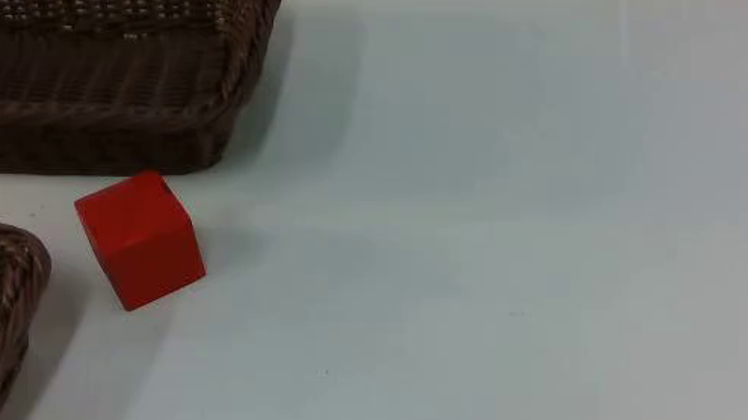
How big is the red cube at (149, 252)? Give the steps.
Physical span ≈ 6.6 cm
Endpoints: (117, 183), (168, 292)
Span in the image = sqrt((168 - 117)^2 + (292 - 183)^2) = 120 px
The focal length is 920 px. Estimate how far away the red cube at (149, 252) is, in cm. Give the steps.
Distance from the camera = focal length * physical span / span in the image = 920 * 6.6 / 120 = 50.6 cm
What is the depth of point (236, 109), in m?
0.532
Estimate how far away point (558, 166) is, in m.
0.566
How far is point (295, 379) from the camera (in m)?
0.476
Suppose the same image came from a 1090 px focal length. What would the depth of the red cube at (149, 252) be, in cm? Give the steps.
Distance from the camera = focal length * physical span / span in the image = 1090 * 6.6 / 120 = 60.0 cm
